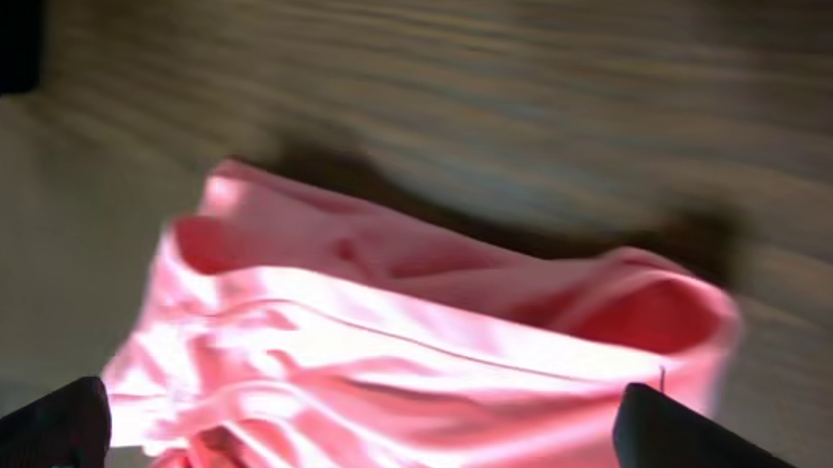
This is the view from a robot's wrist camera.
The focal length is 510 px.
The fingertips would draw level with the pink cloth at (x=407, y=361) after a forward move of 3.1 inches.
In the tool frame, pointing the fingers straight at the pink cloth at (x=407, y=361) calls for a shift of 0.6 inches right and 1.9 inches down.
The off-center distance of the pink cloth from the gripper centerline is 0.6 inches right.
